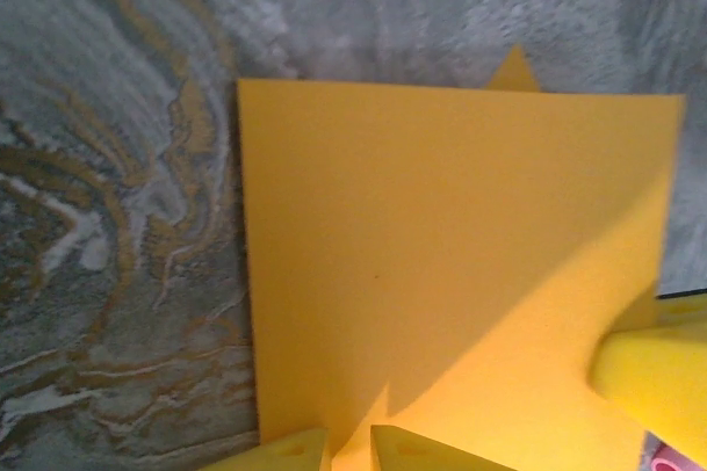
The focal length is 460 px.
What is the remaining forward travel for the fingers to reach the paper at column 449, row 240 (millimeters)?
19 mm
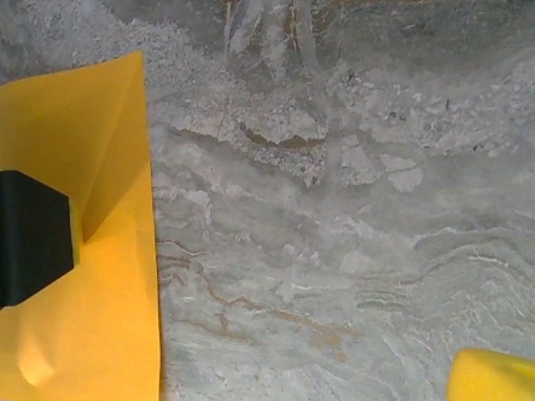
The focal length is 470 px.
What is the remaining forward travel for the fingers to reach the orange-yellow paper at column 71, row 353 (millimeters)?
140 mm
